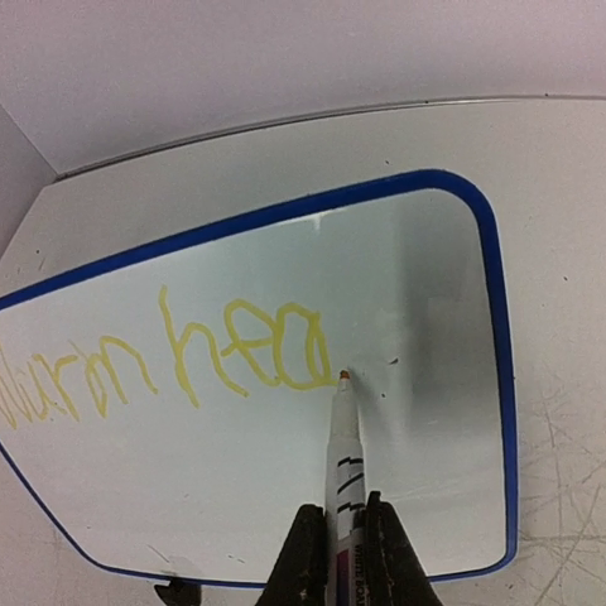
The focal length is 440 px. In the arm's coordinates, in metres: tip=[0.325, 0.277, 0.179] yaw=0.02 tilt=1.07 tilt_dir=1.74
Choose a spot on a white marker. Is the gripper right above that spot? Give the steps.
White marker: at (342, 455)
Spot straight below the gripper: (410, 538)
Gap right in the picture ≈ -0.004 m
Gap up in the picture ≈ 0.017 m
Picture right, in the arm's axes = (cos(yaw), sin(yaw)) = (cos(0.02), sin(0.02)) = (1.000, 0.020)
Picture up, in the arm's axes = (-sin(yaw), cos(yaw)) = (-0.020, 1.000)
Move = gap right · picture right + gap up · picture up = -0.004 · (1.000, 0.020) + 0.017 · (-0.020, 1.000) = (-0.004, 0.017) m
Target = tip + move = (0.325, 0.277) + (-0.004, 0.017) = (0.321, 0.294) m
Length of the move = √((-0.004)² + 0.017²) = 0.017 m
Lined up (within 0.02 m)? 0.017 < 0.02, so yes
